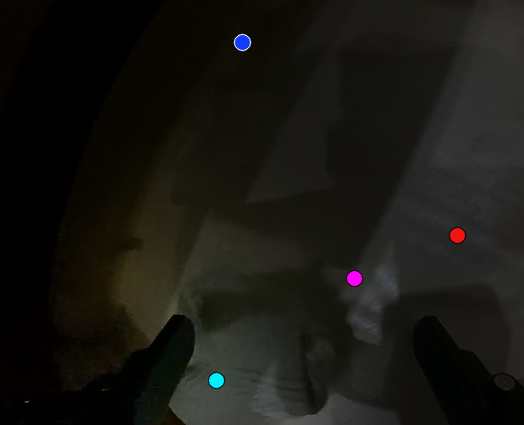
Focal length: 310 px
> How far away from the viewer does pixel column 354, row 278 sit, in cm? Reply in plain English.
About 12.8 cm from the camera.
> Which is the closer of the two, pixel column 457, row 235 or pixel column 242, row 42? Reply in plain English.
Pixel column 457, row 235 is closest.
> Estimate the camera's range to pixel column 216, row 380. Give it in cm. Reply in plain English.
Pixel column 216, row 380 sits about 12.5 cm away.
